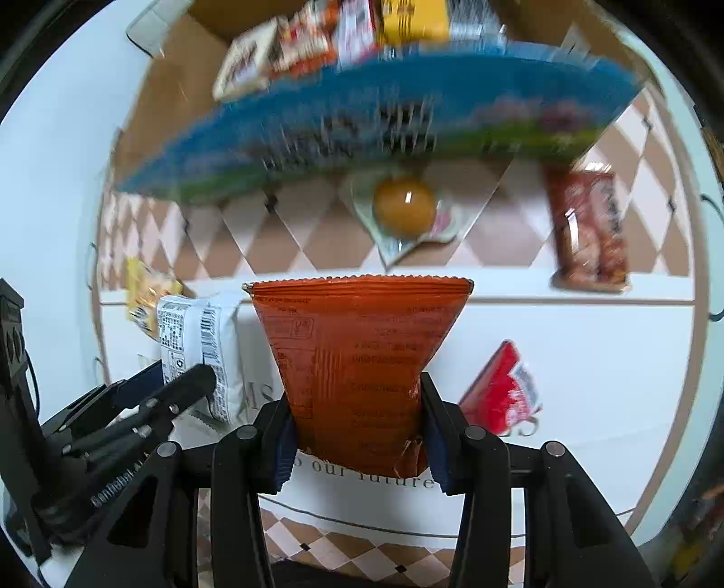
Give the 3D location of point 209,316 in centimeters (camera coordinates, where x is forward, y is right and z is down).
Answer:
(16.4, -9.9, 0.7)

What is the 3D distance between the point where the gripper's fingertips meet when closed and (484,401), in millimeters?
92

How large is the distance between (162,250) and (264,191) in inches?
6.35

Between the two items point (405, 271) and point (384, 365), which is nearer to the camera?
point (384, 365)

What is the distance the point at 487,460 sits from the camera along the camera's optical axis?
61 millimetres

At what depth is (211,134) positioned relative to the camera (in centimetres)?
11.1

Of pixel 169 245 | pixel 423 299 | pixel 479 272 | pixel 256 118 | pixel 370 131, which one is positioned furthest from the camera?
pixel 169 245

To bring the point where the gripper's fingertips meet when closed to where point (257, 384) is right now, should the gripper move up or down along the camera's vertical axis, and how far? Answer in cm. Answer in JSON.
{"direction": "down", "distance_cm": 3.0}

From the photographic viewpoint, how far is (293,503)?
0.225 metres

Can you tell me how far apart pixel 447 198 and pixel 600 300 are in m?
0.129

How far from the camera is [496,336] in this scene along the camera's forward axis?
0.163 metres

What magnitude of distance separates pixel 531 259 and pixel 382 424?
139mm

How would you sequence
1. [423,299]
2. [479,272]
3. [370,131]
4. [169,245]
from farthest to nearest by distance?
1. [169,245]
2. [479,272]
3. [370,131]
4. [423,299]

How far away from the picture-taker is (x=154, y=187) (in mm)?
156

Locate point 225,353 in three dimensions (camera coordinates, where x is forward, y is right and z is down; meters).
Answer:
(0.166, -0.088, 0.031)

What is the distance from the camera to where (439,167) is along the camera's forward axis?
0.549ft

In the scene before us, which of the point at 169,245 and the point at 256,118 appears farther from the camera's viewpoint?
the point at 169,245

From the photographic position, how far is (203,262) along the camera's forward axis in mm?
238

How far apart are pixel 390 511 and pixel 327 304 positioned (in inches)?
8.29

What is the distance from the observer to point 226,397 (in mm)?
167

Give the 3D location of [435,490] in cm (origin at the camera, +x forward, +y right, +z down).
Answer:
(17.9, 5.9, 14.5)

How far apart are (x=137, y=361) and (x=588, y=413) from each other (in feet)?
1.672

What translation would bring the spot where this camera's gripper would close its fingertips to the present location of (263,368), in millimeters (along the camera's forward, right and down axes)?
(88, -81, 15)

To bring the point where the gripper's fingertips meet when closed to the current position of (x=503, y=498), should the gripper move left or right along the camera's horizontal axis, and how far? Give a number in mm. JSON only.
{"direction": "right", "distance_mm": 33}

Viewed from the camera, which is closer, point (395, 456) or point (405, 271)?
point (395, 456)

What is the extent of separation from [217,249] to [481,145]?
23.1 cm

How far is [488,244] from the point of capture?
162mm
